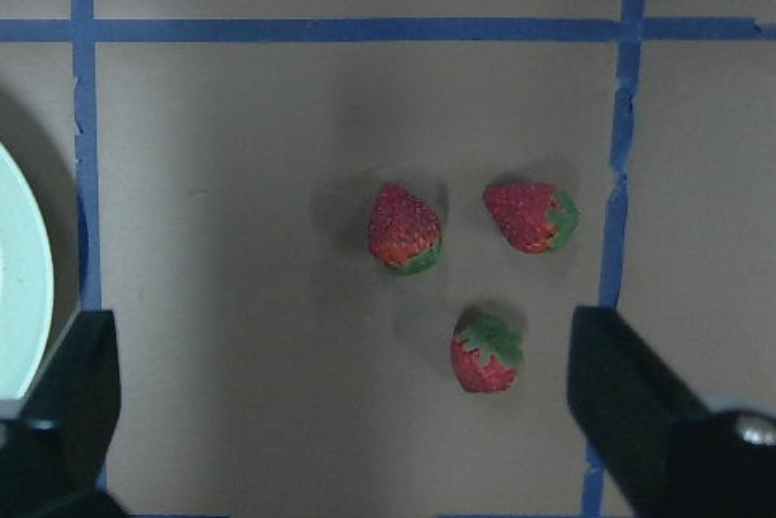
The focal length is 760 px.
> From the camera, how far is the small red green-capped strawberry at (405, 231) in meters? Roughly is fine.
about 0.31m
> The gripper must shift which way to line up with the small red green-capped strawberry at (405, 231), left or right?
right
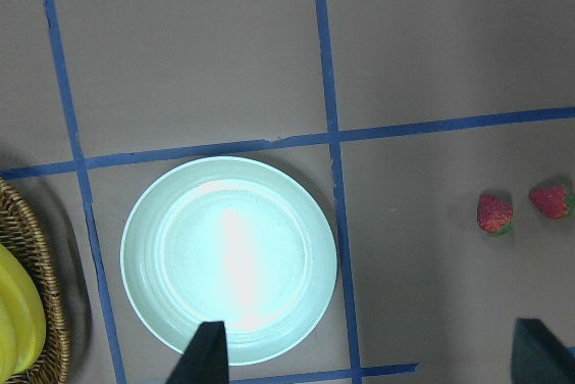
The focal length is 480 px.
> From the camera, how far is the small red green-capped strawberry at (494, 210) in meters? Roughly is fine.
about 0.43m
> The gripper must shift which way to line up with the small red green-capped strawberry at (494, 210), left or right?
right
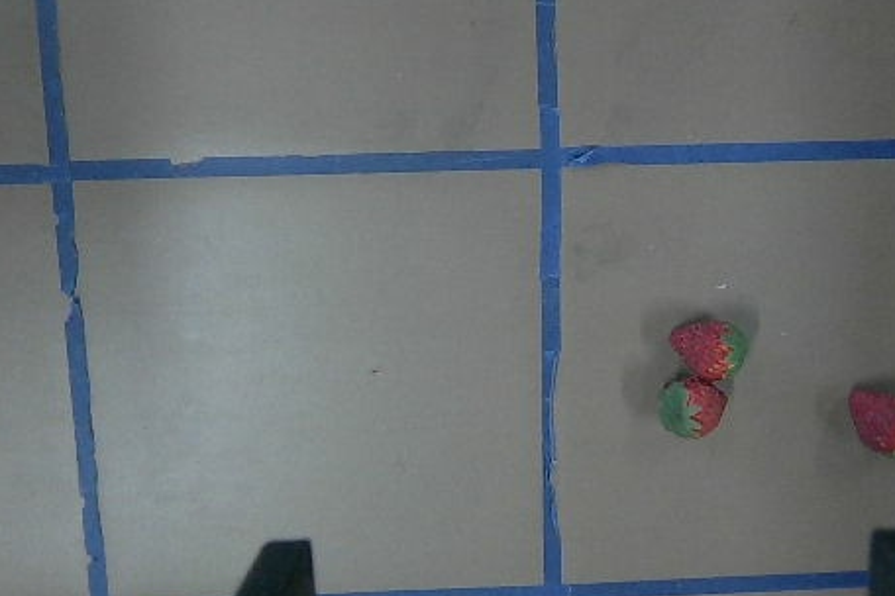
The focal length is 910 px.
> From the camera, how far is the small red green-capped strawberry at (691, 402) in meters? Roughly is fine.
about 0.46m
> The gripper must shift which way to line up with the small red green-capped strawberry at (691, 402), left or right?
right
